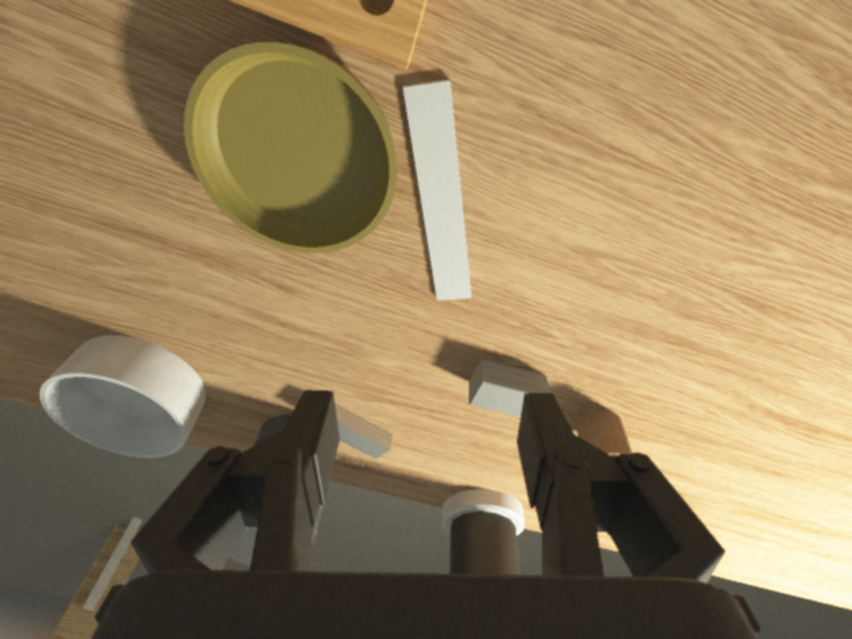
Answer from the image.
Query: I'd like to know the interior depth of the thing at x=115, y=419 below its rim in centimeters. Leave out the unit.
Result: 4
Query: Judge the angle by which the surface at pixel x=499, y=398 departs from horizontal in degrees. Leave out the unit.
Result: 0
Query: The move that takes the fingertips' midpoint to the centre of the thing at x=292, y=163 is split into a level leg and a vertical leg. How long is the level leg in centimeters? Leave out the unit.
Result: 8
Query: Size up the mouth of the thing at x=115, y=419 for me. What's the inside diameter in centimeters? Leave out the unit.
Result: 10
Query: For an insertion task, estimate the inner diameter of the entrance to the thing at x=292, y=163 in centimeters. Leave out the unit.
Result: 10
